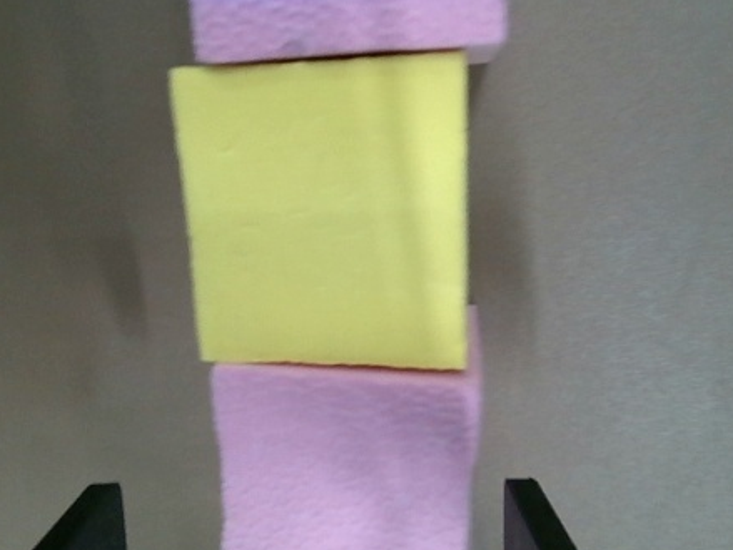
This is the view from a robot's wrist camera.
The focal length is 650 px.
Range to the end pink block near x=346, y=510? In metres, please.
About 0.143 meters.
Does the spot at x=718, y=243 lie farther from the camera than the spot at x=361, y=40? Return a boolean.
True
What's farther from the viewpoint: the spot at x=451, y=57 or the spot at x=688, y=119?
The spot at x=688, y=119.
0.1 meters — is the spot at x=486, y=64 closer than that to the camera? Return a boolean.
False
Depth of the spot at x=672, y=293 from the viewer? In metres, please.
About 0.183 meters.
